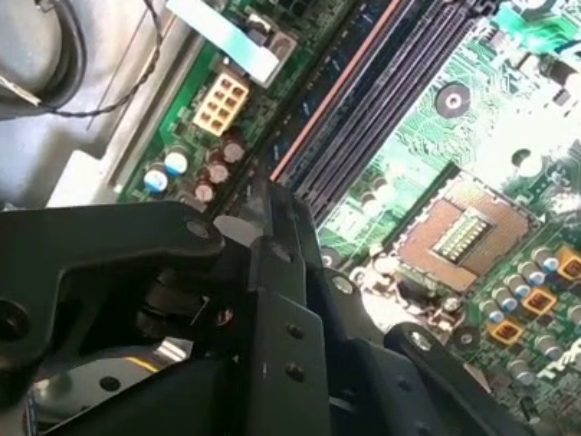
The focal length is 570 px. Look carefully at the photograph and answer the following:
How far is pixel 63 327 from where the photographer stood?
0.292ft

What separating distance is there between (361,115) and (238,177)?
4.6 cm

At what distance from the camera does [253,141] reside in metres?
0.190

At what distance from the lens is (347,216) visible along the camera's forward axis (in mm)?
214

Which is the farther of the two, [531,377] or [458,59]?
[531,377]

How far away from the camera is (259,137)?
0.623 ft

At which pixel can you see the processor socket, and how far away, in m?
[459, 235], 0.220 m

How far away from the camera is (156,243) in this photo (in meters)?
0.098

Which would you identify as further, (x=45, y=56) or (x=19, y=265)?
(x=45, y=56)

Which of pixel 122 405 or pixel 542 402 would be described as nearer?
pixel 122 405

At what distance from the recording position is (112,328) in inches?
3.93

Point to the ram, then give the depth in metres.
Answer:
[351, 68], 0.154 metres

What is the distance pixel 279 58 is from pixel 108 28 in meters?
0.061

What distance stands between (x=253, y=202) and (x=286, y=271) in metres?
0.042

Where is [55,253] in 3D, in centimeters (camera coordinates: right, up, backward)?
(-3.5, -0.5, -8.2)

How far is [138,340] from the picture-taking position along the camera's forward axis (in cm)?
10.2

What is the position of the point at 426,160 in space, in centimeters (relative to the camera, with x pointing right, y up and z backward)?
(4.8, 2.0, -20.5)

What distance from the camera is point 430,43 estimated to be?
0.180m

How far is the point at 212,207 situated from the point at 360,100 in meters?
0.062
